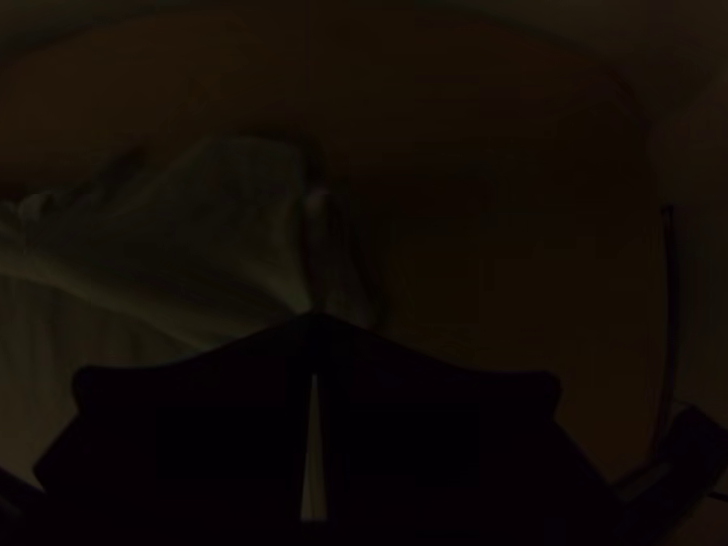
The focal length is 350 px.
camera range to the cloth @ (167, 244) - 16cm.
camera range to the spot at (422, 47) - 23cm.
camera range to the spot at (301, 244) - 17cm.
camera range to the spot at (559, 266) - 22cm.
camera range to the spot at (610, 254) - 23cm.
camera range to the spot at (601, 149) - 24cm.
